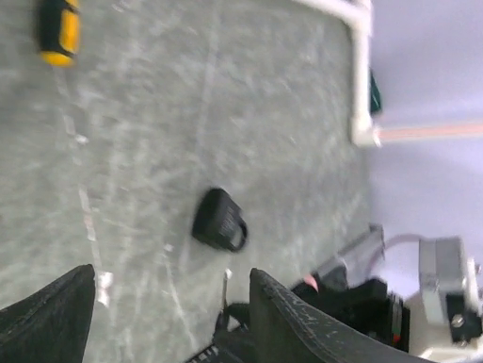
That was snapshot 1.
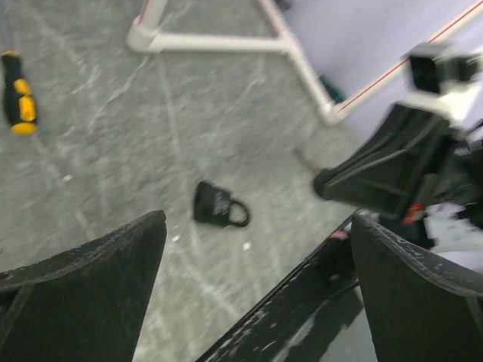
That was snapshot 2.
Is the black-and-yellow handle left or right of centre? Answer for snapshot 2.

Left.

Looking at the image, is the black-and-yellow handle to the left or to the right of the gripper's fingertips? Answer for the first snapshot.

Left.

